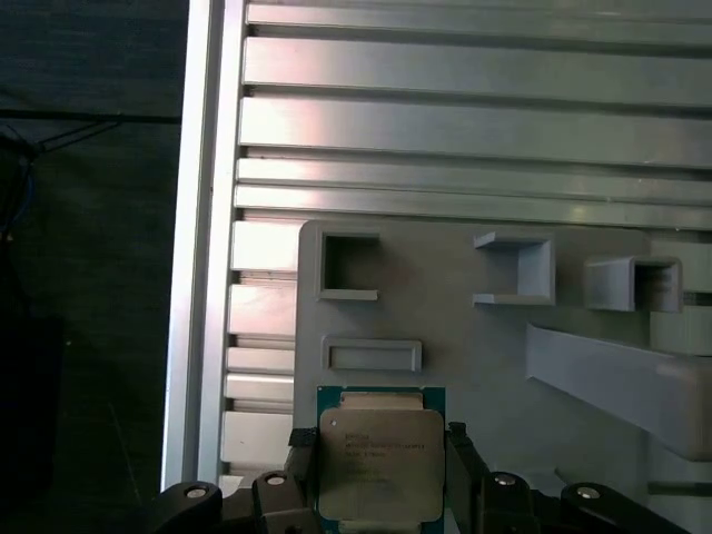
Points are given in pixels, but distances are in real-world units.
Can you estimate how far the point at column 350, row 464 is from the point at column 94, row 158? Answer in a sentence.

The estimated distance from the point at column 350, row 464 to the point at column 94, row 158 is 125.8 cm.

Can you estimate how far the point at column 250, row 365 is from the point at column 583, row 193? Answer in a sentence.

The estimated distance from the point at column 250, row 365 to the point at column 583, row 193 is 23.8 cm.

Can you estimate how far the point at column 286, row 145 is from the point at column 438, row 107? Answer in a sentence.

The estimated distance from the point at column 286, row 145 to the point at column 438, row 107 is 10.1 cm.

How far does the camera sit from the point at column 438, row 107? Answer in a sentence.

The distance from the camera to the point at column 438, row 107 is 28.2 cm.

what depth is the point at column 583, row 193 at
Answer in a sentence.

In camera coordinates, the point at column 583, row 193 has a depth of 28.0 cm.

